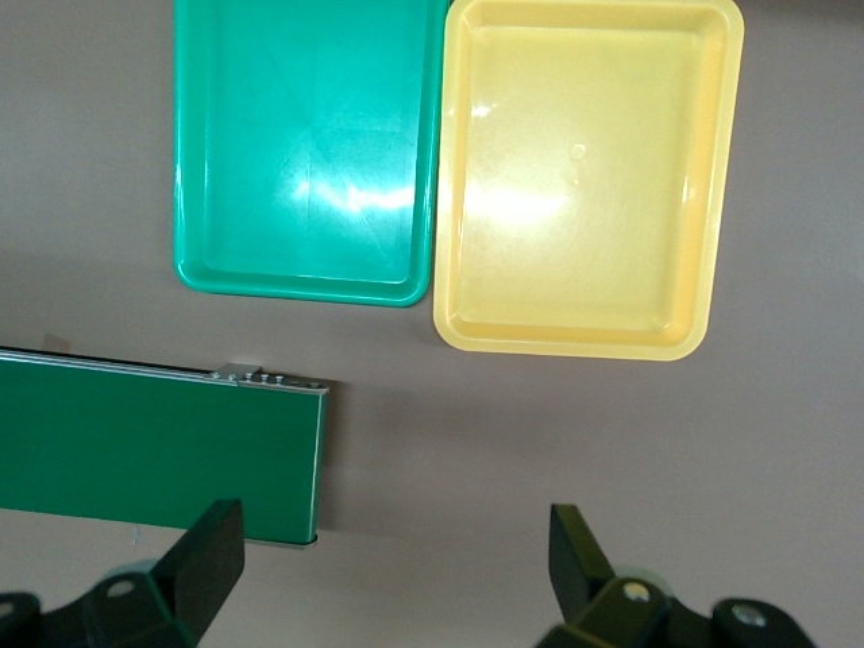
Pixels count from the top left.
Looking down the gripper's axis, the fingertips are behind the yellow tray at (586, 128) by 36.4 cm.
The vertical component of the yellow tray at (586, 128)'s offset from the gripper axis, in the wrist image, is 21.0 cm up.
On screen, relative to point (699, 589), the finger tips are higher.
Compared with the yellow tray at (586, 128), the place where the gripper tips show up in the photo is lower.
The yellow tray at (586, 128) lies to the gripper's right.
